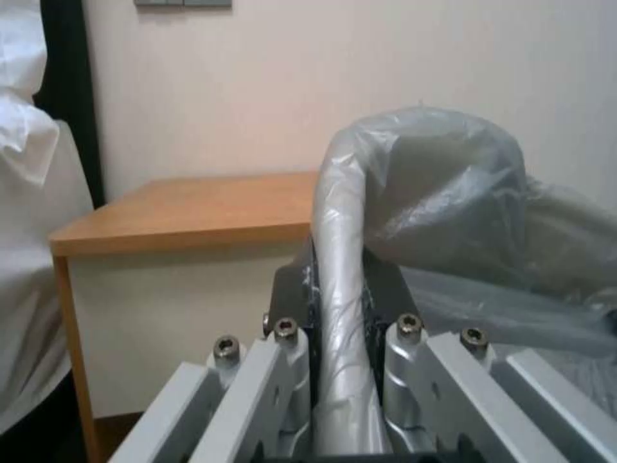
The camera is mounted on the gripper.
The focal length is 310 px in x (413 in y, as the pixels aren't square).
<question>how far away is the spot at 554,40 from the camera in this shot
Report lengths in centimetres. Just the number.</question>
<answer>69.8</answer>
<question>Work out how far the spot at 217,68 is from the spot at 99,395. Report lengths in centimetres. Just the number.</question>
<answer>45.0</answer>
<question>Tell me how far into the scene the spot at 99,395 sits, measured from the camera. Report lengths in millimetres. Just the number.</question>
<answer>349</answer>
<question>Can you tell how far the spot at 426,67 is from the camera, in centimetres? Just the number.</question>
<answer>66.8</answer>
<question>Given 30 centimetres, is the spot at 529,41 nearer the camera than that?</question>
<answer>No</answer>
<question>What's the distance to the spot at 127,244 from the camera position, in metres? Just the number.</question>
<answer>0.311</answer>
